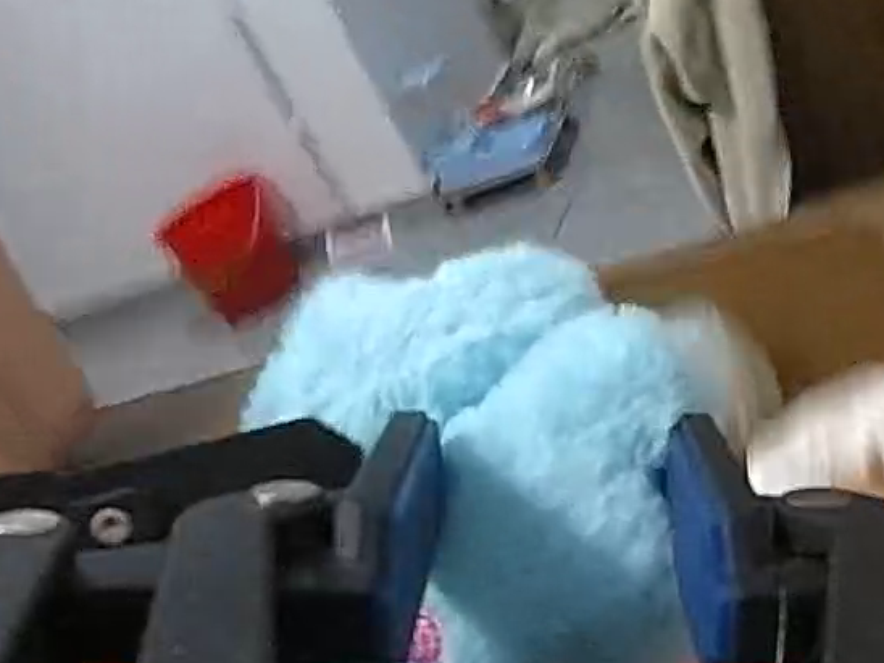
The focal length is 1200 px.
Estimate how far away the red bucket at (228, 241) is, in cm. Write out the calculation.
True size ≈ 30.6 cm
Edge pixels: (189, 282), (287, 216)
Apparent size = sqrt((287 - 189)^2 + (282 - 216)^2) = 118 px
Depth = focal length * true size / apparent size = 1200 * 30.6 / 118 = 311.2 cm
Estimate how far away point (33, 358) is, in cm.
64.6
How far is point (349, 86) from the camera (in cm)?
290.9
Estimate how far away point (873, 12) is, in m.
1.02
